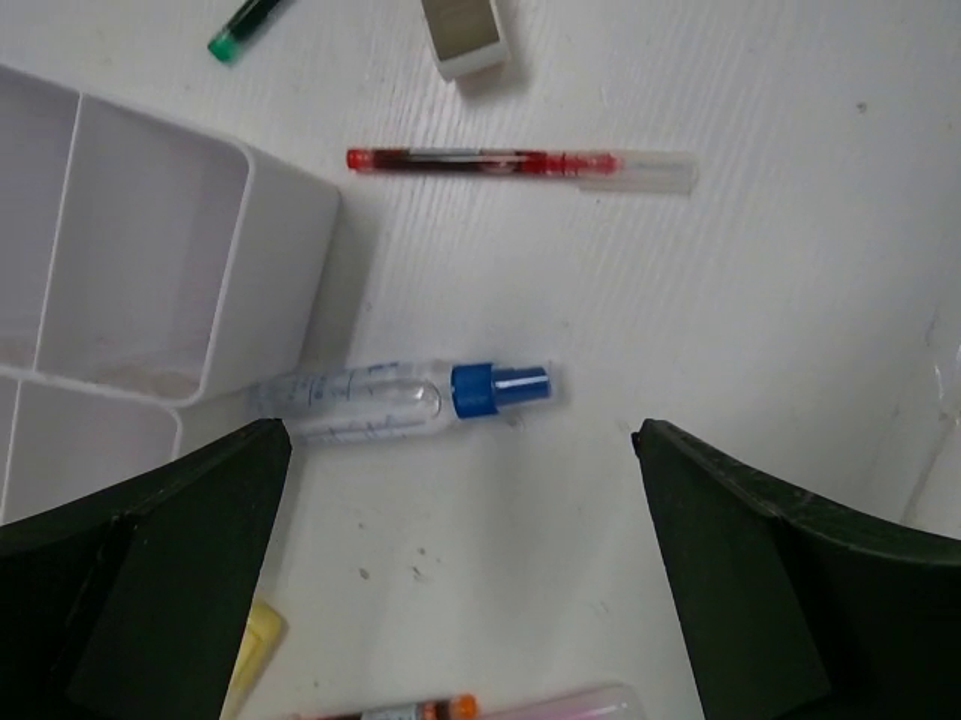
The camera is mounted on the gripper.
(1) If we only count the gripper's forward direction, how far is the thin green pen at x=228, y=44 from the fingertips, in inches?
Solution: Around 7.4 inches to go.
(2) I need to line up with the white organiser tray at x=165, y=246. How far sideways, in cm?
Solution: My estimate is 12.0 centimetres left.
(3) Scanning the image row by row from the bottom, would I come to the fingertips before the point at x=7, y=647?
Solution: No.
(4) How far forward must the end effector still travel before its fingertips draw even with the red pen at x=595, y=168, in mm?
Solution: 126 millimetres in the pointing direction.
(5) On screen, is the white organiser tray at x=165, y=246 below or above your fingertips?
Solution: The white organiser tray at x=165, y=246 appears above the fingertips in the picture.
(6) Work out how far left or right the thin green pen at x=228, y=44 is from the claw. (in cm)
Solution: Should be 10.5 centimetres left.
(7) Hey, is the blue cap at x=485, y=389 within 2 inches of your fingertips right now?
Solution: No.
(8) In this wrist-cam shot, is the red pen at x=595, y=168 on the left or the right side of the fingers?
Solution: Right, that's it.
